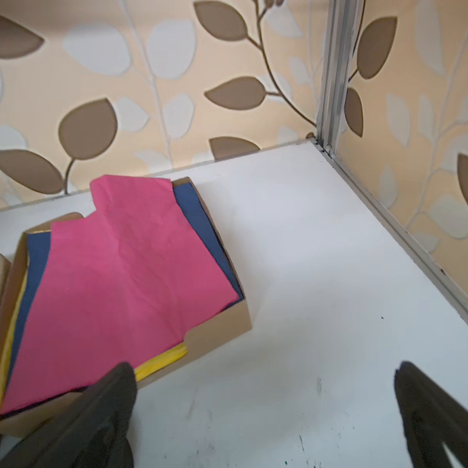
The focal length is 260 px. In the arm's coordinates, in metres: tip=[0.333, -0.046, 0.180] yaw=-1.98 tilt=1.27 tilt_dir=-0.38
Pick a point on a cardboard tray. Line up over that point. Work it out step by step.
Cardboard tray: at (228, 324)
Spot straight below the gripper: (276, 458)
Offset right in the picture: about -0.042 m
Offset up in the picture: about 0.089 m
Picture right, in the arm's axes = (cos(yaw), sin(yaw)) = (cos(-1.98), sin(-1.98)) = (-0.398, -0.917)
Picture up, in the arm's axes = (-sin(yaw), cos(yaw)) = (0.917, -0.398)
Move = offset right * picture right + offset up * picture up = -0.042 * (-0.398, -0.917) + 0.089 * (0.917, -0.398) = (0.098, 0.003) m
Target = tip + move = (0.333, -0.046) + (0.098, 0.003) = (0.431, -0.043) m
Length of the move = sqrt(0.098^2 + 0.003^2) = 0.098 m
Lined up to begin with (within 0.02 m)? 0.098 >= 0.02, so no
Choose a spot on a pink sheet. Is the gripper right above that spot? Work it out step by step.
Pink sheet: at (135, 281)
Spot straight below the gripper: (276, 458)
Offset right in the picture: about -0.130 m
Offset up in the picture: about 0.113 m
Picture right, in the arm's axes = (cos(yaw), sin(yaw)) = (cos(-1.98), sin(-1.98)) = (-0.398, -0.917)
Picture up, in the arm's axes = (-sin(yaw), cos(yaw)) = (0.917, -0.398)
Move = offset right * picture right + offset up * picture up = -0.130 * (-0.398, -0.917) + 0.113 * (0.917, -0.398) = (0.155, 0.074) m
Target = tip + move = (0.333, -0.046) + (0.155, 0.074) = (0.488, 0.028) m
Length of the move = sqrt(0.155^2 + 0.074^2) = 0.172 m
Lined up (within 0.02 m)? 0.172 >= 0.02, so no
